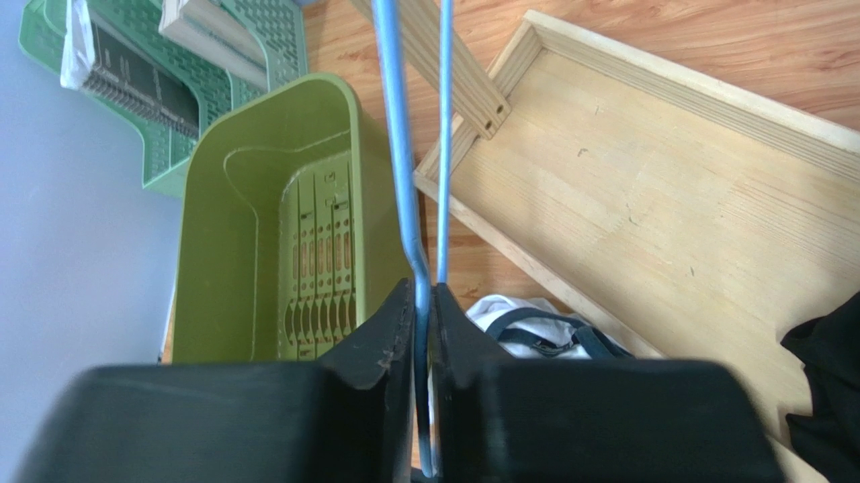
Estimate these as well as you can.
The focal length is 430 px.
fingertip plane to the dark fabric near 822,341 = 6.0 cm.
lateral correction for the dark fabric near 822,341 = Right 29.0 cm.
